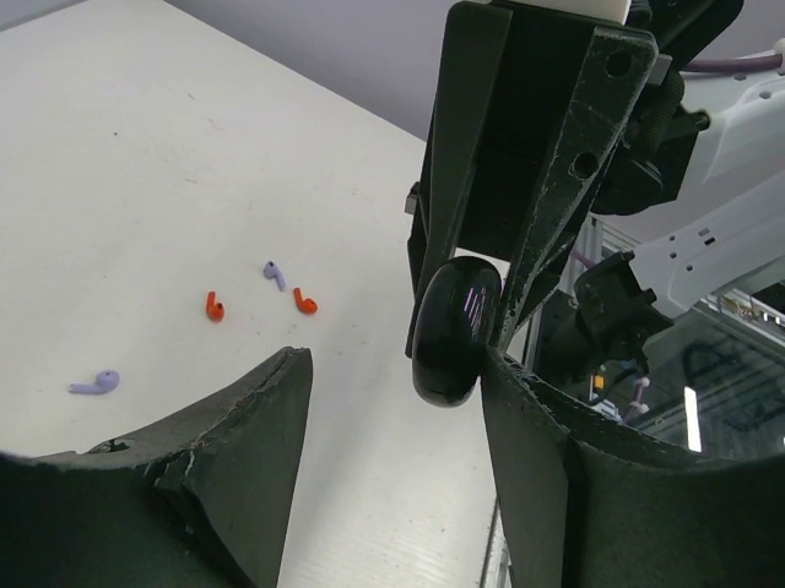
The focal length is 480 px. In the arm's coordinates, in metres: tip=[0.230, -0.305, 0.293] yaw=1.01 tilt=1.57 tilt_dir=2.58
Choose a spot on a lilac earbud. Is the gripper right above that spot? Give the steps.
Lilac earbud: at (107, 380)
Where the gripper would land: (270, 546)
Offset right in the picture ≈ -0.144 m
Offset up in the picture ≈ 0.100 m
Picture right, in the arm's axes = (cos(yaw), sin(yaw)) = (cos(1.01), sin(1.01)) = (0.532, 0.847)
Picture up, in the arm's axes = (-sin(yaw), cos(yaw)) = (-0.847, 0.532)
Move = offset right × picture right + offset up × picture up = -0.144 × (0.532, 0.847) + 0.100 × (-0.847, 0.532) = (-0.161, -0.069) m
New position = tip + move = (0.230, -0.305) + (-0.161, -0.069) = (0.069, -0.374) m
Distance to move = √((-0.161)² + (-0.069)²) = 0.175 m
Lined up (within 0.02 m)? 0.175 ≥ 0.02, so no
